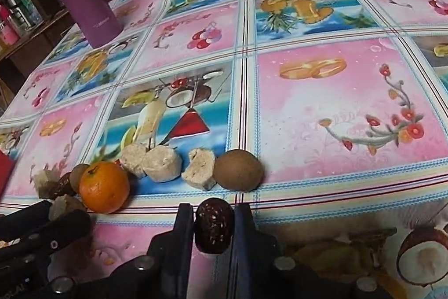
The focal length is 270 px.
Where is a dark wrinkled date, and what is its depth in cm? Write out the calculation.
Position in the image: (213, 215)
Opposite edges: (213, 253), (215, 198)
Span in pixels = √((215 - 213)² + (253 - 198)²) = 55 px
Real span ≈ 2.5 cm
Depth = focal length × real span / span in pixels = 270 × 2.5 / 55 = 12.3 cm
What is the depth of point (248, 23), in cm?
27.2
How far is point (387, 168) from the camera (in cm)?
12.5
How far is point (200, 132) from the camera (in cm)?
19.1
